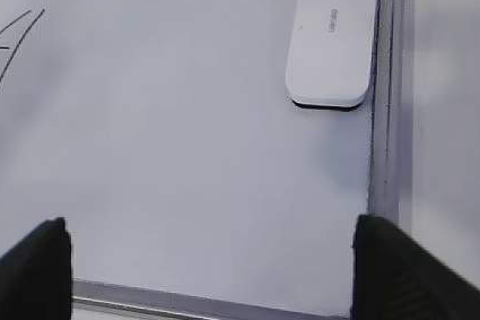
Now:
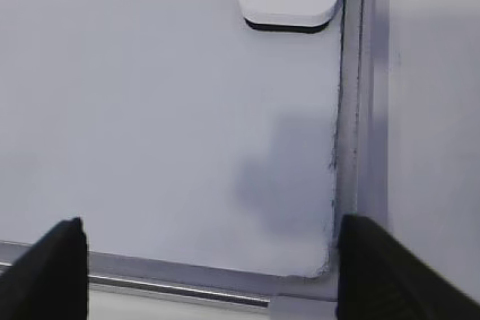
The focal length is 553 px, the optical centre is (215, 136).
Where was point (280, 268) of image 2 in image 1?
[324, 310]
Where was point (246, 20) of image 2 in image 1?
[293, 101]
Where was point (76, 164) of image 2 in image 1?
[157, 220]
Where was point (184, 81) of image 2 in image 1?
[242, 152]
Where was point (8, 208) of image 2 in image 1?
[105, 256]
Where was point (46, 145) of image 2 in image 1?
[133, 204]
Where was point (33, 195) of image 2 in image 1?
[124, 245]
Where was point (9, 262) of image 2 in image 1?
[108, 300]
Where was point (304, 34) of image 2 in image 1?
[340, 112]
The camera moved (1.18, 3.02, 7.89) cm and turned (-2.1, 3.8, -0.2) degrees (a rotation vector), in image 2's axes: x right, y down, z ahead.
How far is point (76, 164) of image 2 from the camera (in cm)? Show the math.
In image 1: (157, 220)
Lens distortion: small
With the camera's turn undone = (157, 220) rotated by (2.1, -3.8, 0.2) degrees = (120, 200)
Parallax in x = 120 − 76 = 44 px
Pixels from centre = 120 − 215 = -95 px
Depth = (focal length × move right − pixels from centre × move ahead) / parallax = (553 × 1.18 − (-95) × 7.89) / 44 = (652.54 − (-749.55)) / 44 = 1402.09 / 44 = 31.9 cm
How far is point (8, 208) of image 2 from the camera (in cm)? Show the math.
In image 1: (105, 256)
Lens distortion: small
With the camera's turn undone = (105, 256) rotated by (2.1, -3.8, 0.2) degrees = (67, 236)
Parallax in x = 67 − 8 = 59 px
Pixels from centre = 67 − 215 = -148 px
Depth = (focal length × move right − pixels from centre × move ahead) / parallax = (553 × 1.18 − (-148) × 7.89) / 59 = (652.54 − (-1167.72)) / 59 = 1820.26 / 59 = 30.9 cm
